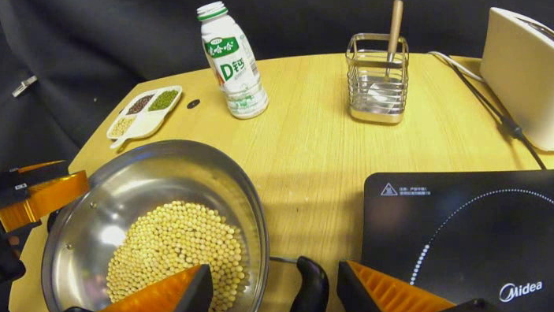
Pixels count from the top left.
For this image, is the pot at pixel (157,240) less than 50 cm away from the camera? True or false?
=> True
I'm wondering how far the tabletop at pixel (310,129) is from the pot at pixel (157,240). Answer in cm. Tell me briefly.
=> They're about 25.7 cm apart.
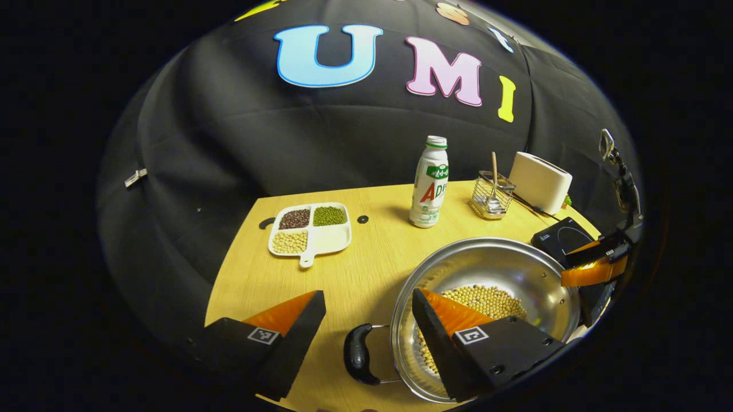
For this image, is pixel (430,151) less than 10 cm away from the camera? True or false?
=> False
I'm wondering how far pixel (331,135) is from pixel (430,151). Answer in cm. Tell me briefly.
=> They're about 27.6 cm apart.
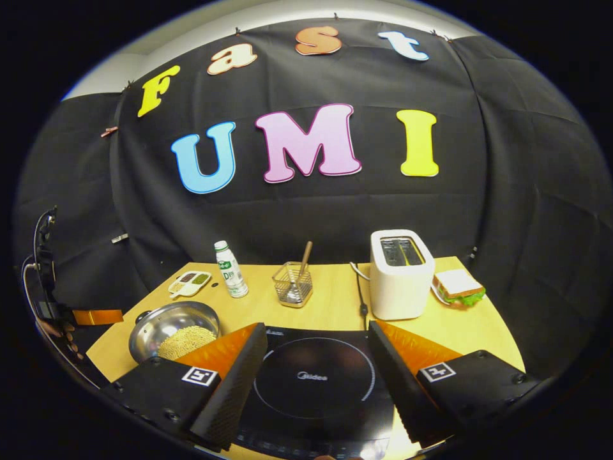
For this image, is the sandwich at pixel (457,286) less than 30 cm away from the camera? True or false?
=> False
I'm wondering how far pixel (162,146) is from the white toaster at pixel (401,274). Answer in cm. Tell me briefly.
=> They're about 112.9 cm apart.
